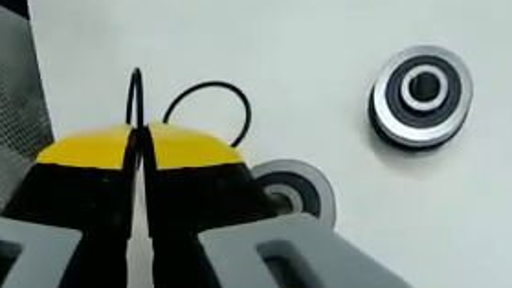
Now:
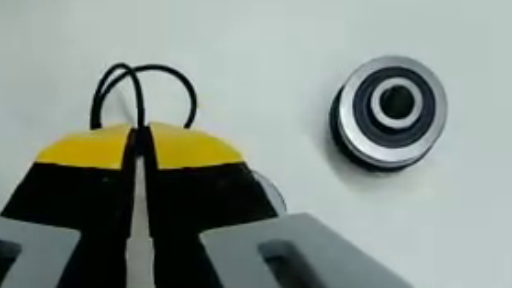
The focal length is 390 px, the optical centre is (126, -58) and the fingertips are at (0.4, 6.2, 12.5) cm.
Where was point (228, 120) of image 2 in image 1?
[274, 121]
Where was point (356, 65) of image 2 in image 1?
[387, 57]
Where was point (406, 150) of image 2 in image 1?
[435, 129]
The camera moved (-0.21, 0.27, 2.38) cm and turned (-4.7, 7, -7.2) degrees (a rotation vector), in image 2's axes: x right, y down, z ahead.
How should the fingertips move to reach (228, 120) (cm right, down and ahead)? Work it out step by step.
Match in image 1: (274, 121)
Lens distortion: too large to triangulate
Depth by eye ≈ 13.6 cm
Right of the camera ≈ 3.9 cm
Down from the camera ≈ 6.9 cm
From the fingertips = (right, down, depth) - fingertips = (3.9, 6.9, 13.6) - (0.4, 6.2, 12.5) = (3.5, 0.7, 1.1) cm
Between the fingers? maybe
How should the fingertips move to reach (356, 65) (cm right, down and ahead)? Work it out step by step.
Match in image 1: (387, 57)
Lens distortion: too large to triangulate
Depth by eye ≈ 13.3 cm
Right of the camera ≈ 9.4 cm
Down from the camera ≈ 5.0 cm
From the fingertips = (right, down, depth) - fingertips = (9.4, 5.0, 13.3) - (0.4, 6.2, 12.5) = (9.0, -1.2, 0.8) cm
Between the fingers? no
